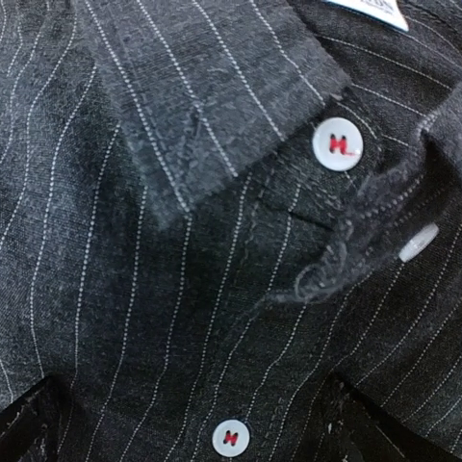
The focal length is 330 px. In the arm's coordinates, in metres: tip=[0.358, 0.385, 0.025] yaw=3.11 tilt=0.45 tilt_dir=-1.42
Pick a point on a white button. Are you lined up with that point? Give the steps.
White button: at (230, 437)
Going straight down, the gripper lands at: (194, 384)
Error right in the picture ≈ 0.014 m
Error up in the picture ≈ -0.021 m
Picture right, in the arm's axes = (cos(yaw), sin(yaw)) = (cos(3.11), sin(3.11)) = (-1.000, 0.032)
Picture up, in the arm's axes = (-sin(yaw), cos(yaw)) = (-0.032, -1.000)
Move = error right × picture right + error up × picture up = 0.014 × (-1.000, 0.032) + (-0.021) × (-0.032, -1.000) = (-0.013, 0.021) m
Goal = tip + move = (0.358, 0.385) + (-0.013, 0.021) = (0.345, 0.406) m
Distance to move = √((-0.013)² + 0.021²) = 0.025 m
Lined up (within 0.02 m)? 0.025 ≥ 0.02, so no
